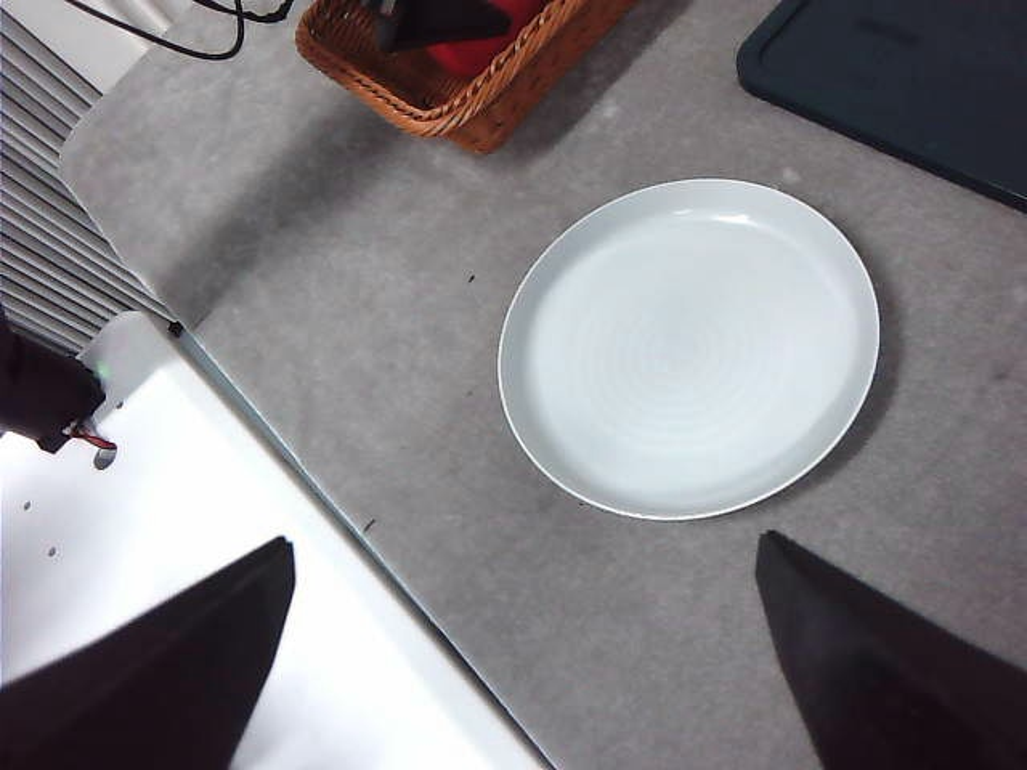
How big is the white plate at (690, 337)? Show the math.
Real span ≈ 18.5 cm
Opposite edges: (499, 349), (876, 349)
Span in the image = 876 - 499 = 377 px
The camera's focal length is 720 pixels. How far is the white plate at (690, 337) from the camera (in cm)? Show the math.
Depth = focal length · real span / span in the image = 720 · 18.5 / 377 = 35.3 cm
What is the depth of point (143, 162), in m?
0.63
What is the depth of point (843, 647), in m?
0.09
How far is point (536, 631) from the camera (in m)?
0.35
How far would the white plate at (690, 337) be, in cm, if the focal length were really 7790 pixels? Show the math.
Depth = focal length · real span / span in the image = 7790 · 18.5 / 377 = 382.3 cm
